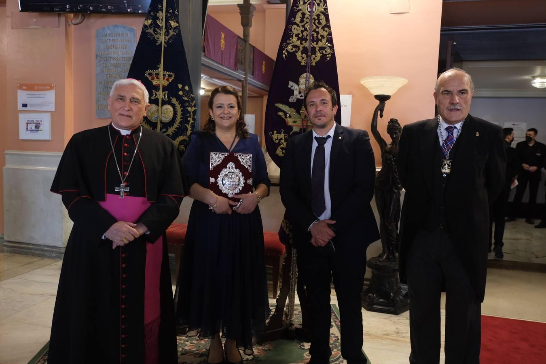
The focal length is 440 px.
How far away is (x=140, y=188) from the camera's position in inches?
85.0

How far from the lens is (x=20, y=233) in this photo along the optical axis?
5.01 meters

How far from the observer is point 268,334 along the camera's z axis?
2.95 m

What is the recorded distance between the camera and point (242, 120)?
2.55 meters

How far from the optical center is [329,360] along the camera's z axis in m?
2.62

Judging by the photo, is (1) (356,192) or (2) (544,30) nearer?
(1) (356,192)

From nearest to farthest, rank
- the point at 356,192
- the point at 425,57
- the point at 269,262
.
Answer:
the point at 356,192 < the point at 269,262 < the point at 425,57

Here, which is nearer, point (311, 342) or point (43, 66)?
point (311, 342)

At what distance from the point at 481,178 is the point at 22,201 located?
481 centimetres

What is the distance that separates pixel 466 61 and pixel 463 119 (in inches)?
145

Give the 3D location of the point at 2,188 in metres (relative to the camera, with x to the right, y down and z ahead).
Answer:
(-3.29, 0.08, 5.35)

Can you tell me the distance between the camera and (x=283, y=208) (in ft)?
14.3

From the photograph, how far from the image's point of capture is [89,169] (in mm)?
2119

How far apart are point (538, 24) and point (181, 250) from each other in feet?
15.4

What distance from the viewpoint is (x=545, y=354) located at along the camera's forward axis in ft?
9.43

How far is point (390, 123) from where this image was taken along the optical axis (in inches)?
148

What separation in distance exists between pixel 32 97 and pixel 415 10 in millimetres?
4234

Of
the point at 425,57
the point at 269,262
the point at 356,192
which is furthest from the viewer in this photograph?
the point at 425,57

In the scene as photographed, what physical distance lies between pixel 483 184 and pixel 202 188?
142 cm

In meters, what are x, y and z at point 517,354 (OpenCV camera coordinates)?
(1.59, 1.12, 2.86)

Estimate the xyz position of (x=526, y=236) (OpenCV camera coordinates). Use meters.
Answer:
(4.14, 0.89, 7.19)

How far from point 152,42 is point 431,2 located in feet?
10.2
